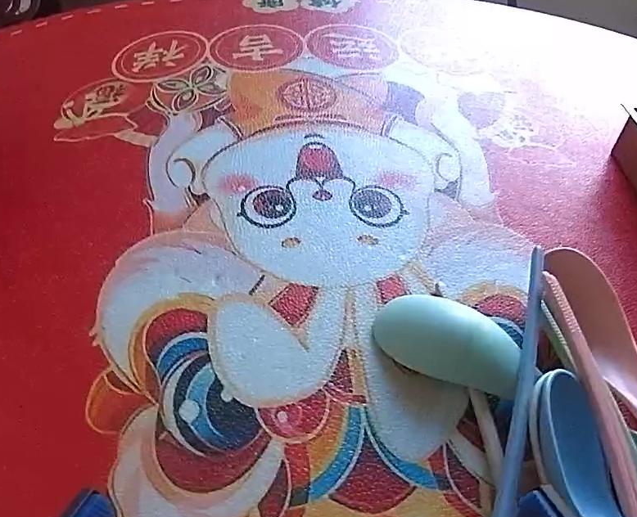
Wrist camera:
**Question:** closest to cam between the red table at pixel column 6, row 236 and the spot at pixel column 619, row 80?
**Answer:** The red table at pixel column 6, row 236.

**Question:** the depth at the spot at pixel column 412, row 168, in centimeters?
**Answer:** Somewhere near 27.7 cm.

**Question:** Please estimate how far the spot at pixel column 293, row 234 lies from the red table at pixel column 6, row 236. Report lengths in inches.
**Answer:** Estimated: 6.1 in.

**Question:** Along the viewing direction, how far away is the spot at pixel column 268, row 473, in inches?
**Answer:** Depth: 6.6 in.

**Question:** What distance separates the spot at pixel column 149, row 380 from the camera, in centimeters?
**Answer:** Close to 18.8 cm.

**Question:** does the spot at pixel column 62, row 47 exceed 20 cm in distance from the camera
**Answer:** yep

